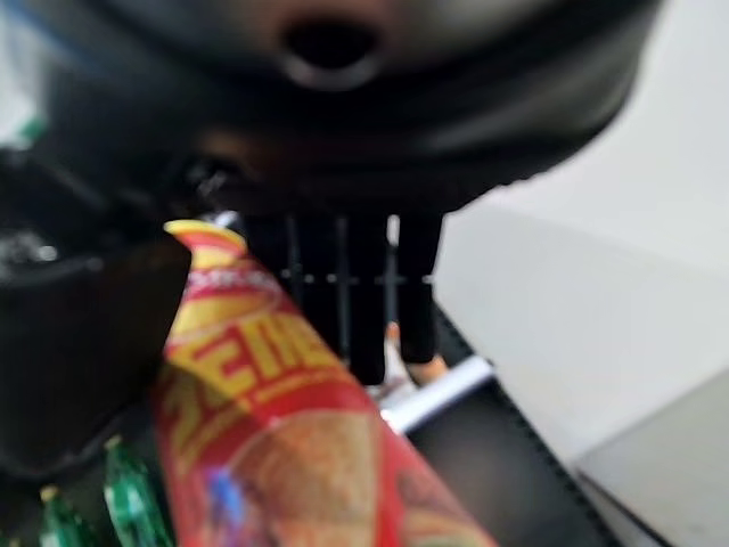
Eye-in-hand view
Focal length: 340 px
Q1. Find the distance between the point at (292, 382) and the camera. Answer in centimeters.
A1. Roughly 7.3 centimetres.

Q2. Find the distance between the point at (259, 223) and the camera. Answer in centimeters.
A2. Roughly 9.7 centimetres.

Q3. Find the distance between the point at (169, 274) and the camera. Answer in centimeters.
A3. Roughly 6.6 centimetres.

